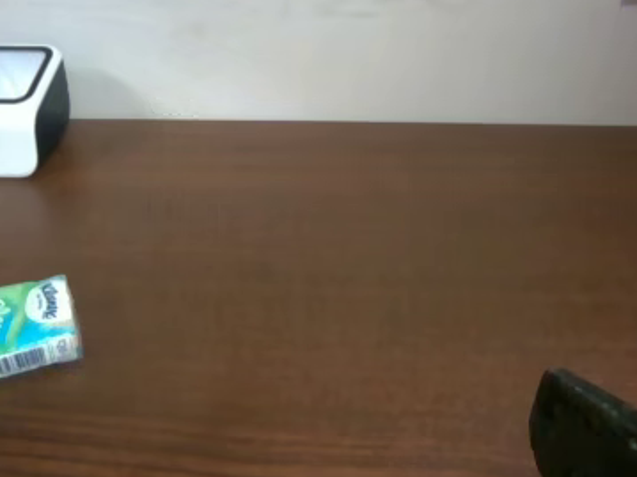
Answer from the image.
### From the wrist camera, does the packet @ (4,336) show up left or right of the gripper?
Left.

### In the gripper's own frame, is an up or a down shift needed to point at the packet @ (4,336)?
Down.

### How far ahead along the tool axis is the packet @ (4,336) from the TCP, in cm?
Approx. 17.6 centimetres.

